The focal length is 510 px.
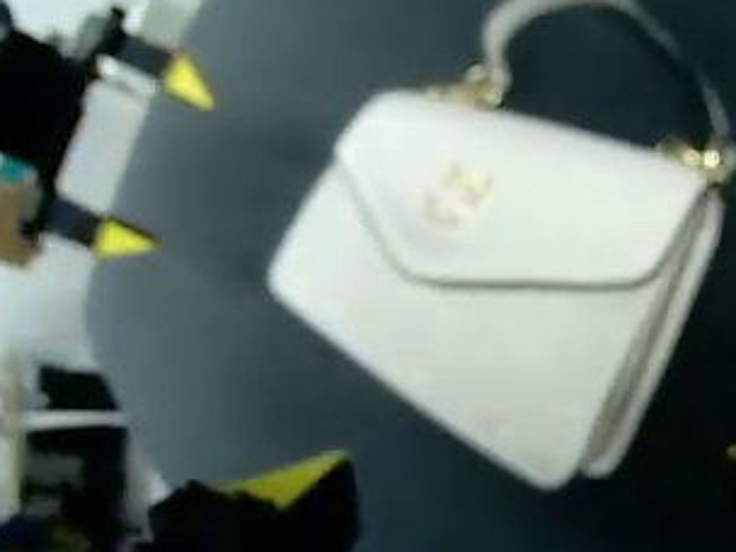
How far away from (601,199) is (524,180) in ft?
0.118

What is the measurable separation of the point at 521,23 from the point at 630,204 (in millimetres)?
185

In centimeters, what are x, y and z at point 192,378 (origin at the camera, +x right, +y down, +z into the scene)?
(-17.5, 9.6, 47.4)

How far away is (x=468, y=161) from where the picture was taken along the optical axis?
0.733 feet

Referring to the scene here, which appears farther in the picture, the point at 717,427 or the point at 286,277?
the point at 286,277

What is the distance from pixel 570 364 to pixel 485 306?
0.044m

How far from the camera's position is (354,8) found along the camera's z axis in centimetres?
43.2

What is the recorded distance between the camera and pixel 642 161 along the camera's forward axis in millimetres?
169

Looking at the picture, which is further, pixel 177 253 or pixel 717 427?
pixel 177 253

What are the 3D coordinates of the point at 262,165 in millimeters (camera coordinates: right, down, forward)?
(-100, -97, 460)

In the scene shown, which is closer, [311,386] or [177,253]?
[311,386]

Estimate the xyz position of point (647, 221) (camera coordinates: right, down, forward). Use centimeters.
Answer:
(9.6, -1.9, 15.9)

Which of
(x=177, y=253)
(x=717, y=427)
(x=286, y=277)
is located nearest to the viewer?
(x=717, y=427)

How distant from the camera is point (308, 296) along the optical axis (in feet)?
0.896

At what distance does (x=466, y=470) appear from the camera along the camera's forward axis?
25.0 centimetres

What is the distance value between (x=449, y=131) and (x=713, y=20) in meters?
0.155

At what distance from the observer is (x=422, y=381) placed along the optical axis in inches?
8.35

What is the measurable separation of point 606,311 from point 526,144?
0.082 metres

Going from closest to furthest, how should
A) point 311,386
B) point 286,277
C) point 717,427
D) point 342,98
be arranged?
point 717,427 → point 286,277 → point 311,386 → point 342,98

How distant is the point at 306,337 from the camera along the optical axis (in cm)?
35.9

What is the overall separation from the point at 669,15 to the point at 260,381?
37.1 centimetres

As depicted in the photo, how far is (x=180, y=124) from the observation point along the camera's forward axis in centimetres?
66.5

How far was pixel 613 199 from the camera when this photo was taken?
0.560ft
